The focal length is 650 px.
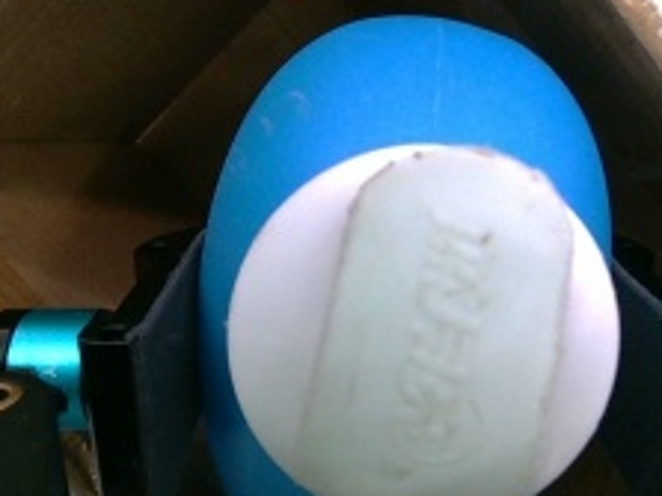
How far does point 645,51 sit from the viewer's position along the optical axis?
7.7cm

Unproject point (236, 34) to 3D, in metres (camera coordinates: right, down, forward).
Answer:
(-0.033, -0.075, 0.227)

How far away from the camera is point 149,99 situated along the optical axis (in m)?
0.21

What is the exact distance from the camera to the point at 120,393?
0.240ft

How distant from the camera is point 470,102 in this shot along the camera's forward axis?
3.00 inches

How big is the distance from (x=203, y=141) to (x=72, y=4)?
0.12m

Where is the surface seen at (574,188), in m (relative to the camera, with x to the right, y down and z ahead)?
(0.029, -0.007, 0.078)

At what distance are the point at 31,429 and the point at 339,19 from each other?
19.5cm

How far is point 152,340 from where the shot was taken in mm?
76

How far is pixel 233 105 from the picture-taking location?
23.5cm

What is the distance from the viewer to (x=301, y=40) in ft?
0.76

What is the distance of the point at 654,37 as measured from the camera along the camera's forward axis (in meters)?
0.07

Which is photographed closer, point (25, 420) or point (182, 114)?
point (25, 420)

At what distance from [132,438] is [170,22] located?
12.1cm

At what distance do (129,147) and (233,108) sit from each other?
1.57 inches

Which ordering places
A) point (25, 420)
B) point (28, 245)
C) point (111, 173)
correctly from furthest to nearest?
point (111, 173) > point (28, 245) > point (25, 420)

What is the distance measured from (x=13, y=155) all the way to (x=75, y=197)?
0.70 inches

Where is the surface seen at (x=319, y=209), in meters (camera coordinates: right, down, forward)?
(-0.001, -0.004, 0.064)

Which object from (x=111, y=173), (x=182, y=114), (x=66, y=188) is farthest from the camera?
(x=182, y=114)

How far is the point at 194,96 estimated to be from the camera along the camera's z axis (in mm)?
234

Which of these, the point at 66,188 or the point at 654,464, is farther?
the point at 66,188

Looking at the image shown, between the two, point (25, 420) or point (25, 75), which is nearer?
point (25, 420)
